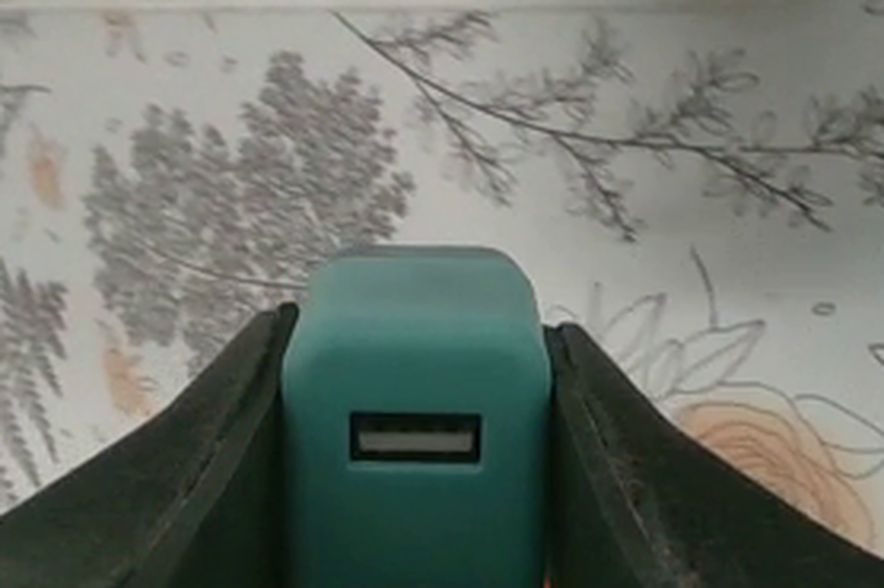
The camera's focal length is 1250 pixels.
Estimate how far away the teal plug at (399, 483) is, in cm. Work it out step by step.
Real span ≈ 2.5 cm
Edge pixels: (287, 483), (545, 483)
Apparent span = 545 - 287 = 258 px
Distance = focal length * real span / apparent span = 1250 * 2.5 / 258 = 12.1 cm
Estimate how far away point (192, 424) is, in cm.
10.6
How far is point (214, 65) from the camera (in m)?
0.267
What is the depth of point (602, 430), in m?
0.106
